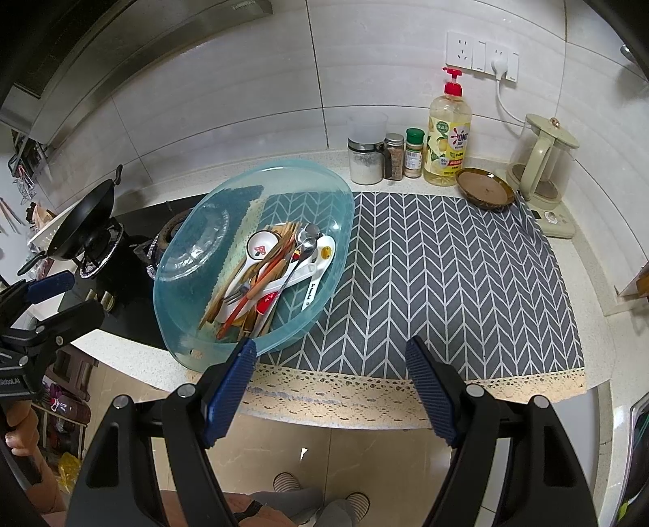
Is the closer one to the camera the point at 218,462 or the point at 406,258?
the point at 406,258

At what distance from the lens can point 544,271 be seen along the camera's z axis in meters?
0.33

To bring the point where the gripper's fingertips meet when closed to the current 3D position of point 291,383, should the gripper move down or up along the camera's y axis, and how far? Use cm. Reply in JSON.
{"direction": "down", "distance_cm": 9.5}

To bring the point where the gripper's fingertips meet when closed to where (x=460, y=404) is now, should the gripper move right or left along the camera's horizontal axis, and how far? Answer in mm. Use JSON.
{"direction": "right", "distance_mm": 42}

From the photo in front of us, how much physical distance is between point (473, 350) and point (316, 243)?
0.27m

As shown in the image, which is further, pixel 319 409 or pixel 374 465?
pixel 374 465

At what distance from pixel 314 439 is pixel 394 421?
2.692ft

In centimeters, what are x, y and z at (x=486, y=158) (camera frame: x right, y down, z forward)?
(39.1, -29.9, 48.4)

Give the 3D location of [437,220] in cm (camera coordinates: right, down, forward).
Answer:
(19.7, -10.5, 42.7)

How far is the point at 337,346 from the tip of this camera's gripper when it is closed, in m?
0.19

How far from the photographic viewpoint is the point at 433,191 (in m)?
0.48

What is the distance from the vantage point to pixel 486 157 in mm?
484

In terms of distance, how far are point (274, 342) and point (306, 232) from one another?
0.750 ft

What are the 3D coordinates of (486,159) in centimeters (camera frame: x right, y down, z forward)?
(39.0, -29.5, 48.4)

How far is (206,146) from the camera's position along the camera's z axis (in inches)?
21.20

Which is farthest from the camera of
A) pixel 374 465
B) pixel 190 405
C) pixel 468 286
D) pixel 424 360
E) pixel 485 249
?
pixel 374 465

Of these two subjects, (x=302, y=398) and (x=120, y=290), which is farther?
(x=120, y=290)

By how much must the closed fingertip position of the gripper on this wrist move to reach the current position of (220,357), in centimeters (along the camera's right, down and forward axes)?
(-10.4, 3.8, 7.6)

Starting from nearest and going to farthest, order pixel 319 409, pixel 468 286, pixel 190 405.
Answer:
1. pixel 190 405
2. pixel 319 409
3. pixel 468 286

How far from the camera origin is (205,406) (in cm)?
6.6

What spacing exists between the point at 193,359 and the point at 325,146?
0.53m

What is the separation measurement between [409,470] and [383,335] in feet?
2.87

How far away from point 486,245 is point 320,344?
0.33m

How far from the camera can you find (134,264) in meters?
0.46

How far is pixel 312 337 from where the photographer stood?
0.33m

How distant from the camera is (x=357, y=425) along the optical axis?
0.831 feet

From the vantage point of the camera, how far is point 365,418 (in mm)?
255
